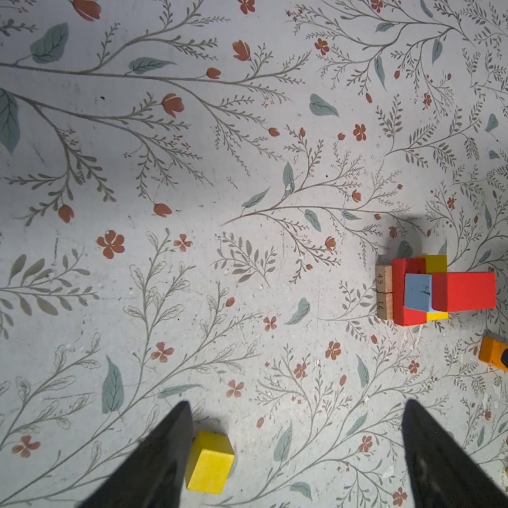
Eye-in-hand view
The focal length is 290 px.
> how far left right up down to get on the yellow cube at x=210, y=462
left by 0.058 m, down by 0.119 m
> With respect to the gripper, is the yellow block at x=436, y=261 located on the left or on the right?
right
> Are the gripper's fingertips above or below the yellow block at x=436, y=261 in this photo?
below
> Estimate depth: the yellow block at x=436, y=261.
0.286 m
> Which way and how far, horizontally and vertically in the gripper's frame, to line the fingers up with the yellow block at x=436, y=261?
right by 0.142 m, down by 0.047 m
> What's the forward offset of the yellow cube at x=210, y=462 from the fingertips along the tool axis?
0.054 m
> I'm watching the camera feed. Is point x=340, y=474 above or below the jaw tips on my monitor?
below
